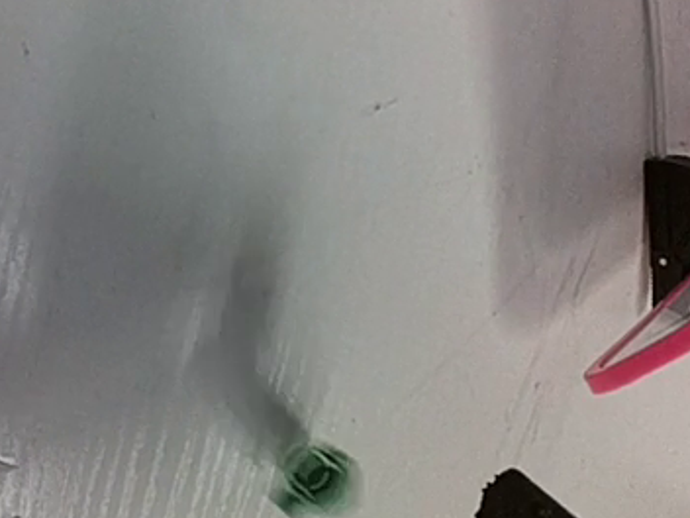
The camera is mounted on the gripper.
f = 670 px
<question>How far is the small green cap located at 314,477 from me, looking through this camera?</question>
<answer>15.8 cm</answer>
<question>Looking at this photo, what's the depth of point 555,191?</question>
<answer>20.2 cm</answer>
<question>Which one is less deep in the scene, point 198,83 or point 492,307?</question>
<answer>Point 198,83</answer>
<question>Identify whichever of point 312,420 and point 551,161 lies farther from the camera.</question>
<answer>Point 551,161</answer>
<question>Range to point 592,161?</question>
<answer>21.4 cm</answer>
